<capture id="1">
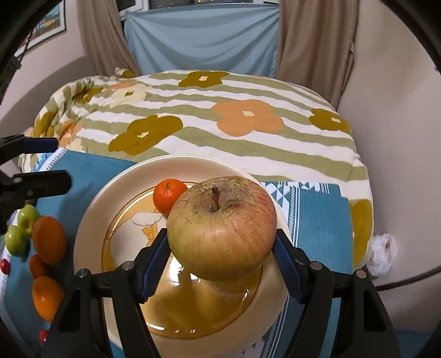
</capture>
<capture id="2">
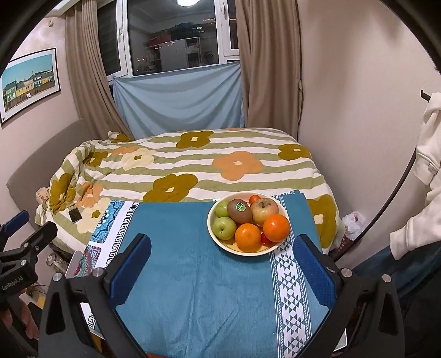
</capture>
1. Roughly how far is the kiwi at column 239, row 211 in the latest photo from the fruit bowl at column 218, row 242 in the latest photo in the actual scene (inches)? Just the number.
3.3
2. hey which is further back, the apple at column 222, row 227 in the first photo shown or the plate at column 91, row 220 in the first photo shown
plate
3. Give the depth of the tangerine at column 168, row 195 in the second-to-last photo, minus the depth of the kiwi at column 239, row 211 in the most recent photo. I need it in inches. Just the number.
-8.7
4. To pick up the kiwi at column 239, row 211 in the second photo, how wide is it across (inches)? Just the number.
2.0
